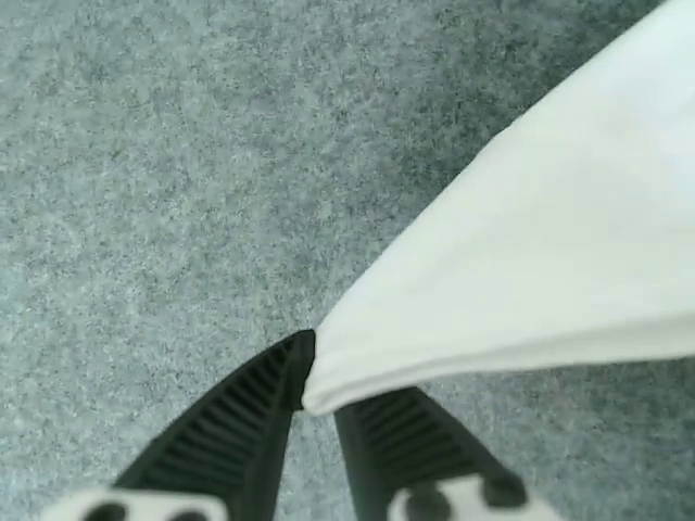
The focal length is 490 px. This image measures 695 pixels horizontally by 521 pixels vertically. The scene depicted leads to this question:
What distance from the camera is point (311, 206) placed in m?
0.208

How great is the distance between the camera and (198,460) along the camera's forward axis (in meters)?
0.086

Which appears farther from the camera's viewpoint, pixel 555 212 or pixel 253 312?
pixel 253 312

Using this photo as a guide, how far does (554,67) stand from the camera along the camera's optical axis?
190 mm

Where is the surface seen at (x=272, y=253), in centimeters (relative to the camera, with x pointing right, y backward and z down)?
(-3.2, -21.2, -0.3)

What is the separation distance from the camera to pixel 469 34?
194 mm

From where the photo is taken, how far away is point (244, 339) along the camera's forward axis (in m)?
0.217

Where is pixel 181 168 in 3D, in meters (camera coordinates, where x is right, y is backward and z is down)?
(-0.072, -0.216, -0.040)

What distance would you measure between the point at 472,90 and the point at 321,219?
0.080m

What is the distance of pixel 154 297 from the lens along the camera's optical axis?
0.222m

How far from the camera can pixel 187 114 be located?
213 millimetres

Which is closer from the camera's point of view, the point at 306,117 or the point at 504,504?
the point at 504,504

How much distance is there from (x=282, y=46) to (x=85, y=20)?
9.2cm

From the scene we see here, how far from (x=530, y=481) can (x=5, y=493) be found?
254 mm

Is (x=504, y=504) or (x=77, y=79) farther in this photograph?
(x=77, y=79)

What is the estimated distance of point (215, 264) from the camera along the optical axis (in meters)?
0.216

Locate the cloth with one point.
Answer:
(521,272)

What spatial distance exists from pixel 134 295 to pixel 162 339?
0.077 feet
